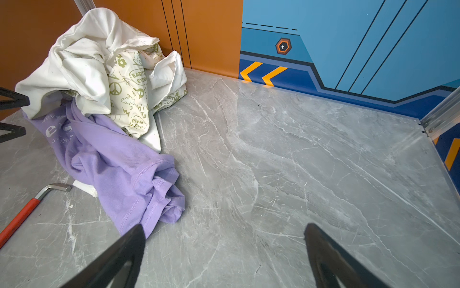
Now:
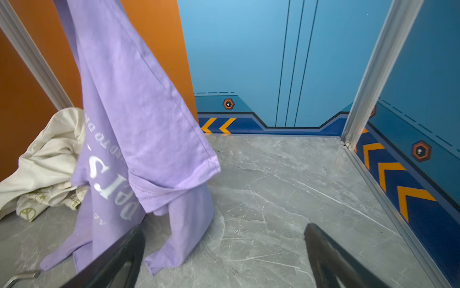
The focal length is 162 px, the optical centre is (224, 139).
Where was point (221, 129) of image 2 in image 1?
[263, 78]
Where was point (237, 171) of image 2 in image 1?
[278, 133]
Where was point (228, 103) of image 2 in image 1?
[283, 45]
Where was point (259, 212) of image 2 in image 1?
[301, 188]
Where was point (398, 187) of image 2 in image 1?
out of view
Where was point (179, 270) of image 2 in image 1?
[205, 225]
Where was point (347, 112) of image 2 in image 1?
[451, 89]
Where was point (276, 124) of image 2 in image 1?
[337, 86]
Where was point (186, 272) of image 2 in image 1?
[211, 229]
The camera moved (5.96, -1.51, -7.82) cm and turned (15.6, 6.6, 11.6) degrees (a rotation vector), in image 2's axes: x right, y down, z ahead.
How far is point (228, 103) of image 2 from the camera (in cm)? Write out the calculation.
In image 1: (283, 45)
Lens distortion: small, but non-square pixels can throw off triangulation
Depth ≈ 63.6 cm
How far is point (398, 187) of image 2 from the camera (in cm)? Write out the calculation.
In image 1: out of view, so can't triangulate
Depth ≈ 42.2 cm
